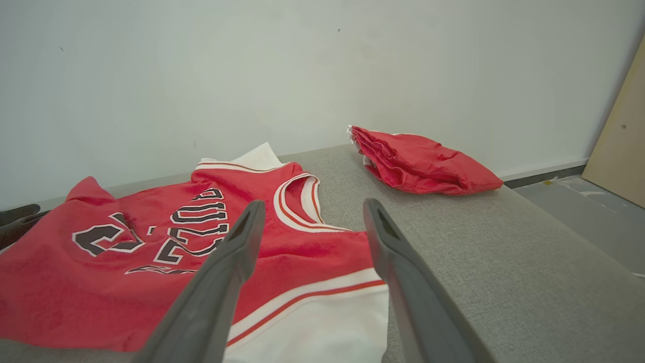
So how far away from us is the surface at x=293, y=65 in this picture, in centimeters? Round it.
55 cm.
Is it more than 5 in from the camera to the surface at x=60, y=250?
Yes.
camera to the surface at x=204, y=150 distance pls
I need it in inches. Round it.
24 in.
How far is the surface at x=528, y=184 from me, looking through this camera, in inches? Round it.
34 in.
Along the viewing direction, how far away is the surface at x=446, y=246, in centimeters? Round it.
24 cm.
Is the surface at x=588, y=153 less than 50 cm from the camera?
No.
